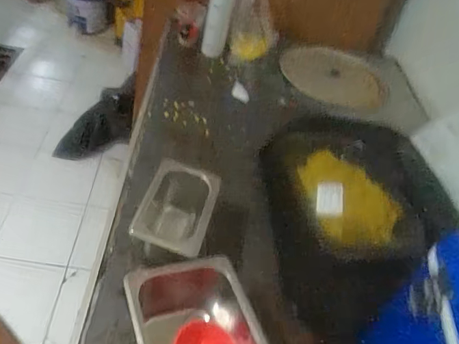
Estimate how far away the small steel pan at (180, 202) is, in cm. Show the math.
Edges: (189, 165), (160, 247)
Real size ≈ 14.8 cm
Size in pixels = √((189 - 160)² + (247 - 165)²) = 87 px
Focal length ≈ 420 px
Depth = focal length × real size / size in pixels = 420 × 14.8 / 87 = 71.4 cm
